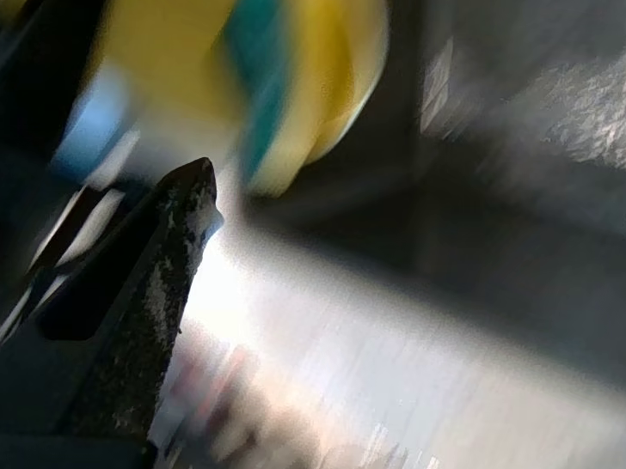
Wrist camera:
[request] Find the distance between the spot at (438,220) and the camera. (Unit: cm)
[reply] About 40.6 cm.
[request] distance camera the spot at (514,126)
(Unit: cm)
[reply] About 42.5 cm.
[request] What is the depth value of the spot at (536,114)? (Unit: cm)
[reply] About 40.9 cm.
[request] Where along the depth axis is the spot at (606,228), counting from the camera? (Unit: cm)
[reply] About 39.3 cm.
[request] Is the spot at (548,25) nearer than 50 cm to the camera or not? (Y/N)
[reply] Y.
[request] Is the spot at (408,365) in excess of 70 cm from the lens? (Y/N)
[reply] N.
